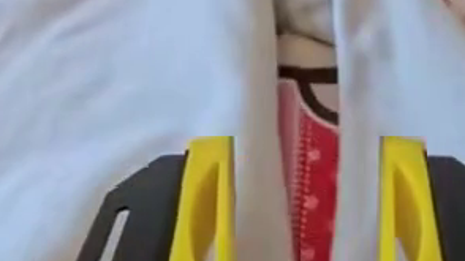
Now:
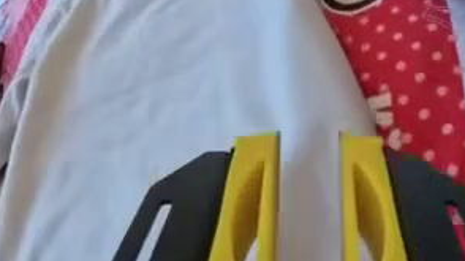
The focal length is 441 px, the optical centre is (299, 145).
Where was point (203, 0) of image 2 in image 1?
[125, 44]
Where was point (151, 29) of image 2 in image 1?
[48, 69]
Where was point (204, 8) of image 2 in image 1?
[126, 59]
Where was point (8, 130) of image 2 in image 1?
out of view
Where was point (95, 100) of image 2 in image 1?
out of view
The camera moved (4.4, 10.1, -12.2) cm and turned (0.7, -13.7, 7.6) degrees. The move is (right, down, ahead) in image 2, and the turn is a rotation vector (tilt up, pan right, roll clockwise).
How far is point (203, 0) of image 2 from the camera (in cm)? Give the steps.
Match in image 1: (125, 44)
Lens distortion: too large to triangulate
Depth ≈ 48.1 cm
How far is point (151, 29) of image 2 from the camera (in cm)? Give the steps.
Match in image 1: (48, 69)
Lens distortion: too large to triangulate
Depth ≈ 49.9 cm
